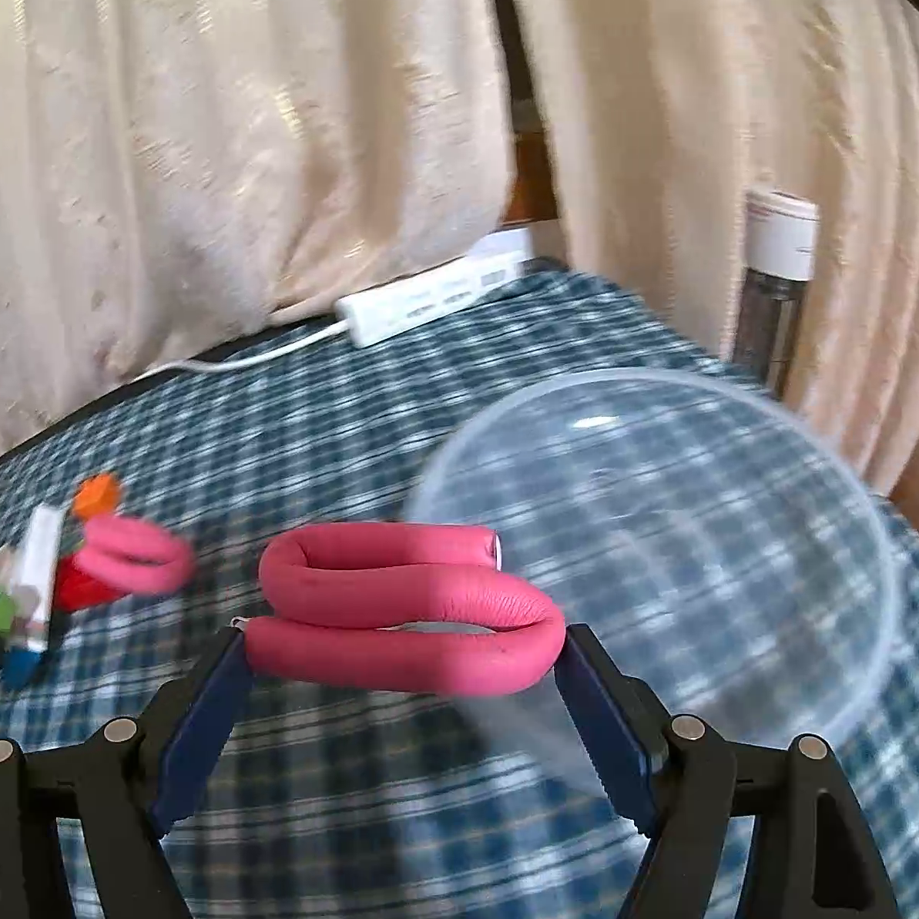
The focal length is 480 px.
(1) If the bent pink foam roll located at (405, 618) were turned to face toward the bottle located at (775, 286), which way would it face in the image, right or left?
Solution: right
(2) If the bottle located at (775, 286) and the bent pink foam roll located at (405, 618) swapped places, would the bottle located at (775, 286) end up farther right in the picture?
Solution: no
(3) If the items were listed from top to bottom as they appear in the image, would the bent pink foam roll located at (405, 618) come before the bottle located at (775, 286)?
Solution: no
